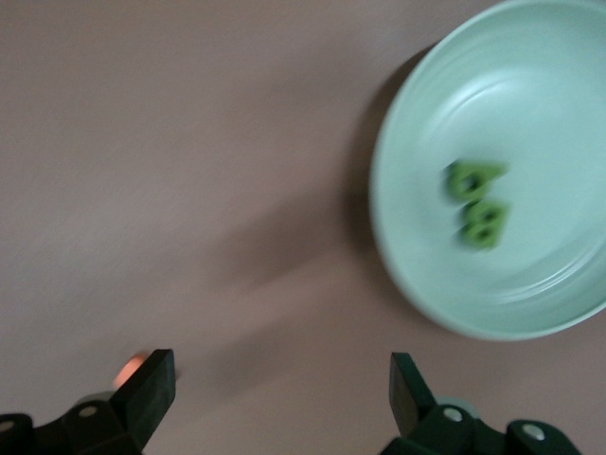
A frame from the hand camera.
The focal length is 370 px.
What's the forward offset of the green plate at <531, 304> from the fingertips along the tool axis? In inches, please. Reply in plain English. To be level with the green plate at <531, 304>, the gripper must still advance 3.2 in.
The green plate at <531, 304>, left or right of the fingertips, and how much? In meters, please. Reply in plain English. The horizontal offset in the image from the tool tip to the green plate at <531, 304> is 0.162 m right.
